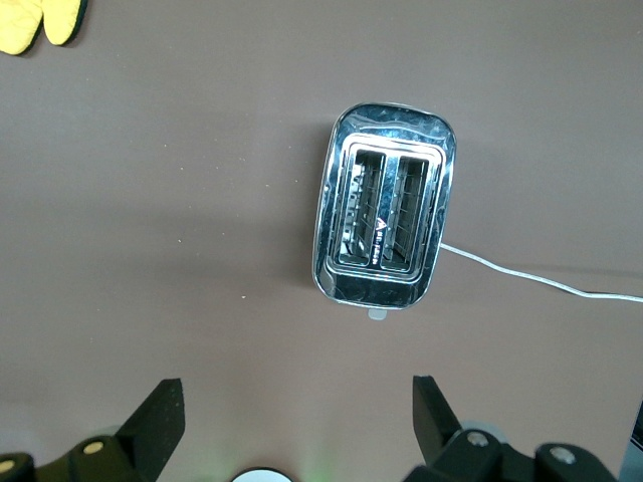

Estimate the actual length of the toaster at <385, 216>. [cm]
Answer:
around 24.1 centimetres
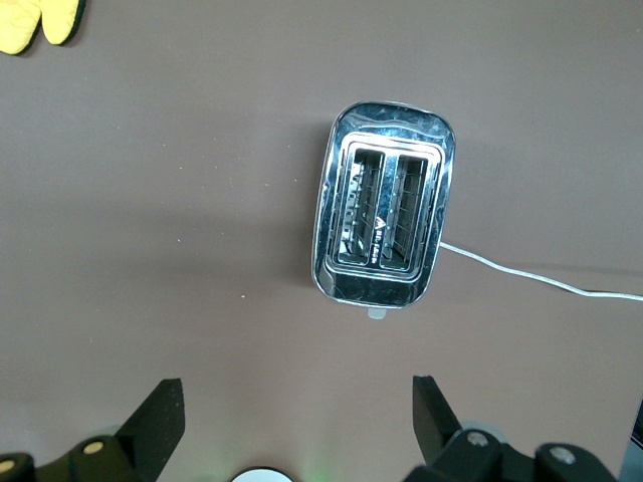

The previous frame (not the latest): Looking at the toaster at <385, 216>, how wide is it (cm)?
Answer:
around 15.2 centimetres
